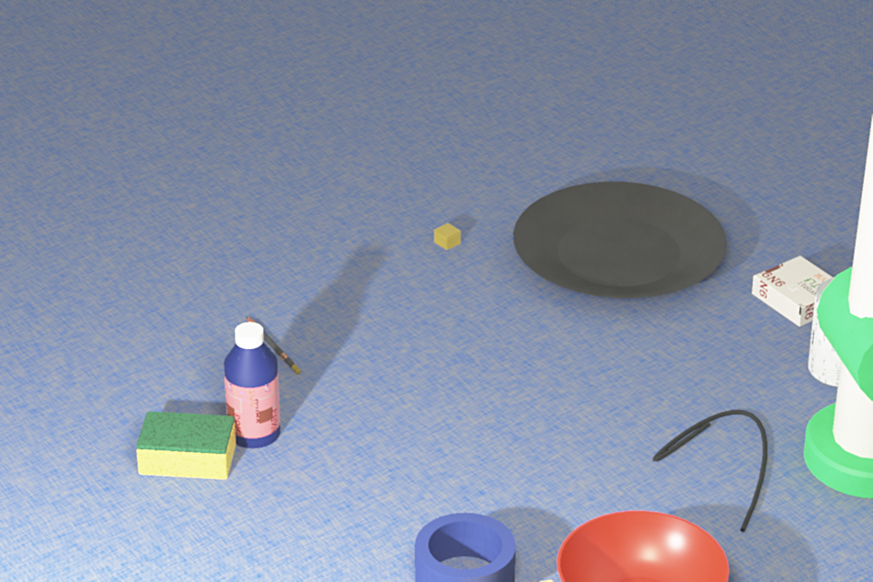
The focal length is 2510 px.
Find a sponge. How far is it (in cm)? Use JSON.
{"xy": [186, 445], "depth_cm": 270.9}
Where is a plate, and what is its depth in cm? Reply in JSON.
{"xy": [619, 239], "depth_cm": 311.1}
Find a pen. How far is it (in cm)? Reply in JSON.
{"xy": [279, 351], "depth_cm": 290.9}
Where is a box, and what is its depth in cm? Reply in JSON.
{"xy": [790, 288], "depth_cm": 298.1}
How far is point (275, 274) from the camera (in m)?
3.054
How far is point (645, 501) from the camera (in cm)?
269.5
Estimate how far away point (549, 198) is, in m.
3.154
